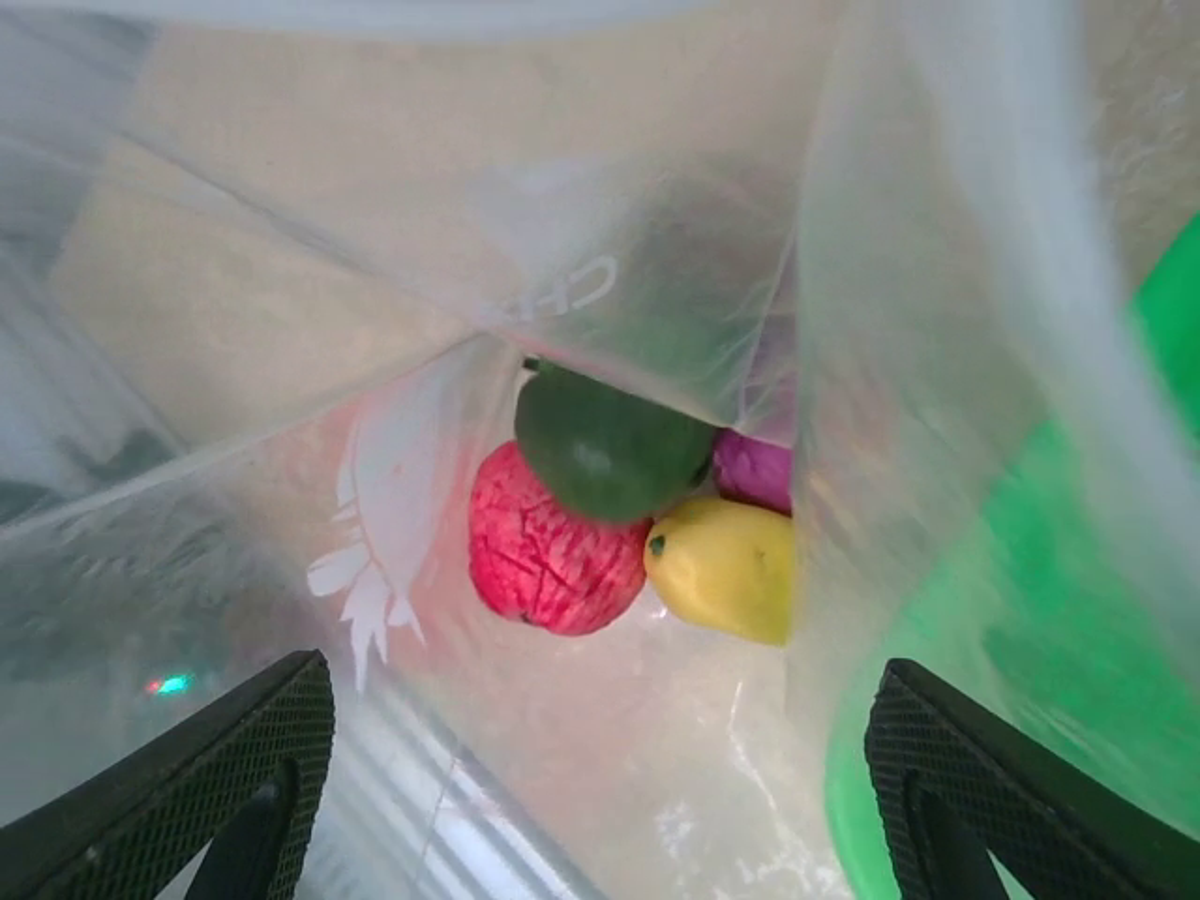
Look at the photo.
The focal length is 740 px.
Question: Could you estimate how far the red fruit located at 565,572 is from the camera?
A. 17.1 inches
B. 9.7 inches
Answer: B

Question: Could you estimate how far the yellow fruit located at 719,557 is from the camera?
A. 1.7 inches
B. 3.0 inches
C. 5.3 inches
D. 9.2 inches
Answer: D

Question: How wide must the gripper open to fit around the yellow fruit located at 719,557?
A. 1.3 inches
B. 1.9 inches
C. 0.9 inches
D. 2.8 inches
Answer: B

